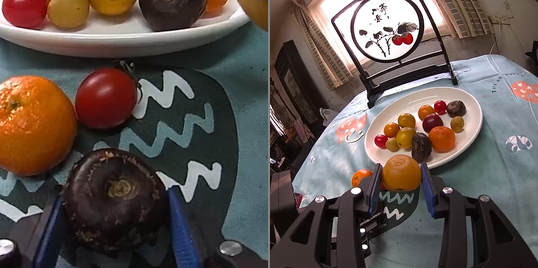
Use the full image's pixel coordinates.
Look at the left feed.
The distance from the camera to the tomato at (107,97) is 136 mm.
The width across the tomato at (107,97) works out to 28 mm.
